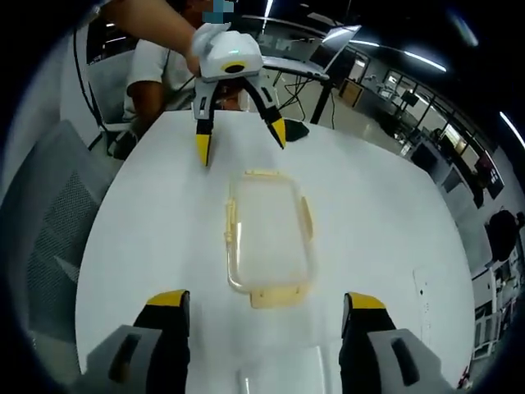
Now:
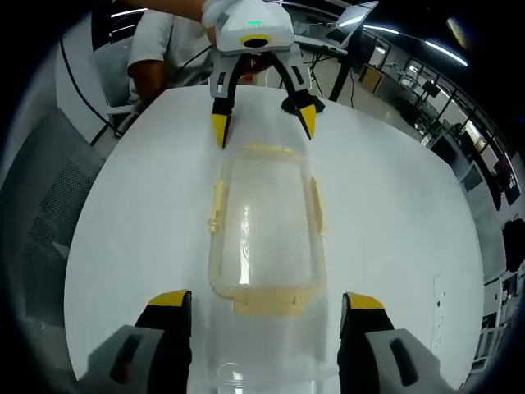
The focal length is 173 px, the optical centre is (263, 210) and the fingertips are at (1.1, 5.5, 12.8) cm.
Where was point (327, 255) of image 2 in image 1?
[318, 255]
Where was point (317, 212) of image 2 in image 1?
[308, 222]
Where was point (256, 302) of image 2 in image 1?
[268, 294]
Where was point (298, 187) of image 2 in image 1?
[290, 204]
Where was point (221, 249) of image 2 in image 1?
[236, 254]
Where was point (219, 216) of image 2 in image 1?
[233, 228]
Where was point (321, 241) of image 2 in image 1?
[312, 244]
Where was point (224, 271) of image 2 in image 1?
[239, 271]
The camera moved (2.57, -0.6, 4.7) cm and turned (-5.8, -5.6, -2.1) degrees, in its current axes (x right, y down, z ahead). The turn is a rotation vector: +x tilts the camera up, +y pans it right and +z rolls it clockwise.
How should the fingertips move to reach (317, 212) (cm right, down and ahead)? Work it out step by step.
In image 1: (308, 222)
Lens distortion: small
Corrected for the turn = (308, 222) rotated by (5.8, 5.6, 2.1) degrees = (326, 207)
Disparity in x = 326 − 317 = 9 px, too small to triangulate
Estimated depth ≈ 17.4 cm
Right of the camera = (x − centre x) × depth / focal length = (317 − 263) × 17.4 / 173 = 5.4 cm
Down from the camera = (y − centre y) × depth / focal length = (212 − 210) × 17.4 / 173 = 0.2 cm
Offset = (right, down, depth) − fingertips = (5.4, 0.2, 17.4) − (1.1, 5.5, 12.8) = (4.3, -5.3, 4.6) cm
If I closed now, would that point be between the fingertips? no
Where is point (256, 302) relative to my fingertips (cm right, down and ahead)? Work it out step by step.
In image 1: (268, 294)
Lens distortion: small
Corrected for the turn = (268, 294) rotated by (5.8, 5.6, 2.1) degrees = (282, 274)
Disparity in y = 274 − 302 = -28 px
Pixels from centre = 274 − 210 = 64 px
Depth = (focal length × move down − pixels from centre × move ahead) / disparity = (173 × (-0.6) − 64 × 4.7) / (-28) = (-103.8 − 300.8) / (-28) = -404.6 / (-28) = 14.5 cm
Right of the camera ≈ -0.7 cm
Down from the camera ≈ 8.5 cm
Offset = (right, down, depth) − fingertips = (-0.7, 8.5, 14.5) − (1.1, 5.5, 12.8) = (-1.8, 3.0, 1.7) cm
If I closed now, would that point be between the fingertips? no
